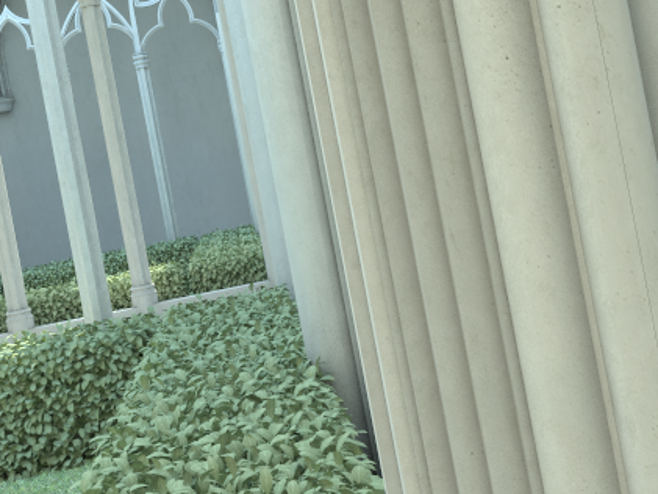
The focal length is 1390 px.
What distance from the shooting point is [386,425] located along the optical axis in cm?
257

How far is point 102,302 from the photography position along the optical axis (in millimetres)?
10513

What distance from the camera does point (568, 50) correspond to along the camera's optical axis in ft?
6.11

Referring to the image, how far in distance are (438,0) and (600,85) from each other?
0.31m

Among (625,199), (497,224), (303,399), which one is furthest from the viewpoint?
(303,399)

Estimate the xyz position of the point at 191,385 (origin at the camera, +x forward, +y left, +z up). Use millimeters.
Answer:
(6296, 594, -601)

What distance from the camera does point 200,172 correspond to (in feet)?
90.9

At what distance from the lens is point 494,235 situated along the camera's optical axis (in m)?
2.02

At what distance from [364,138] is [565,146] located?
339 mm

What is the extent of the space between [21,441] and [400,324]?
7861 millimetres

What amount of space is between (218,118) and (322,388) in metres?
22.6

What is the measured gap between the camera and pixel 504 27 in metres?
1.93

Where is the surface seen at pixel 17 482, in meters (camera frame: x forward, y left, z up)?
(9.31, 1.96, -1.48)

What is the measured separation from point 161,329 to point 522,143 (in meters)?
7.13

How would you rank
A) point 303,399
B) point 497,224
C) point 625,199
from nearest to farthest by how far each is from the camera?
1. point 625,199
2. point 497,224
3. point 303,399

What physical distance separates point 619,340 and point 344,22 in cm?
64

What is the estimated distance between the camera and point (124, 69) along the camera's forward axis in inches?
1083

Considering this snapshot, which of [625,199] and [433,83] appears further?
[433,83]

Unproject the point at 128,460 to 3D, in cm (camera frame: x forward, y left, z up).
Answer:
(487, 66, -71)

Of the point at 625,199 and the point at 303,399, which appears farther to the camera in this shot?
the point at 303,399

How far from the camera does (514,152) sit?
1.95 metres

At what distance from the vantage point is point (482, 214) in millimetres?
2014

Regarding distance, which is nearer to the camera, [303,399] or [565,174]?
[565,174]
